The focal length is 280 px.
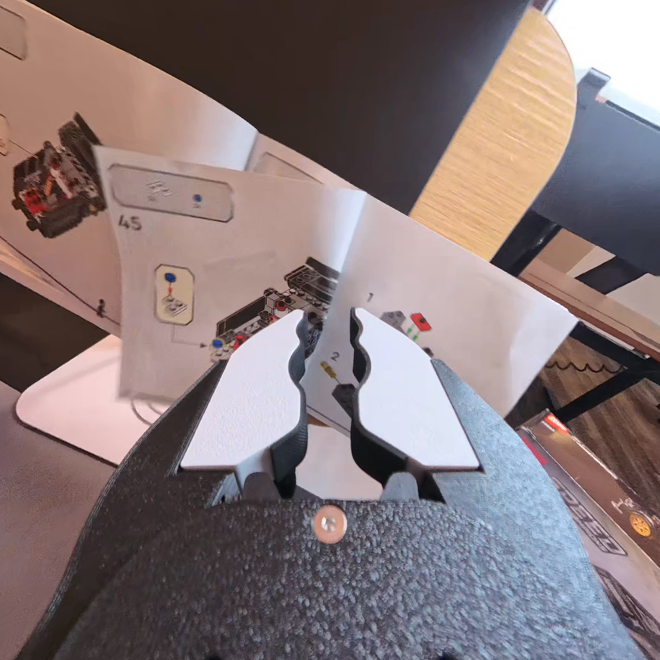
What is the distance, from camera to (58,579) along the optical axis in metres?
0.193

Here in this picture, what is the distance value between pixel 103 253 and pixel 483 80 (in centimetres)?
20.0

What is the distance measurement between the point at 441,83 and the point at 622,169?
0.179m

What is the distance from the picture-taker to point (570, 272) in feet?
11.864

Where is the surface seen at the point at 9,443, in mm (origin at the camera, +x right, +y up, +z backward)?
(-271, -96, -234)

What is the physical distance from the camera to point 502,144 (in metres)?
0.128

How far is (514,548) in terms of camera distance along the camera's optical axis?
0.047 m

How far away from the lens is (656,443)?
222.7cm

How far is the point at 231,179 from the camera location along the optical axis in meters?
0.126

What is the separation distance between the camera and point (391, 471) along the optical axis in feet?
0.226

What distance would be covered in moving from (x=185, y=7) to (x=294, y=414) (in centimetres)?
18.7

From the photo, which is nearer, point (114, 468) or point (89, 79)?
point (89, 79)

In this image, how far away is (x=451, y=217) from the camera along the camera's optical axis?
13.9 centimetres

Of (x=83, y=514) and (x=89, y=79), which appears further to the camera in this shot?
(x=83, y=514)

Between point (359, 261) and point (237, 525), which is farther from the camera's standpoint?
point (359, 261)

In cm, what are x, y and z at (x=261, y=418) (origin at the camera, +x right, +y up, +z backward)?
(-1.8, -2.4, -7.4)

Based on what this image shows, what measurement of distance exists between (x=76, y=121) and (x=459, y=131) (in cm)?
17.7

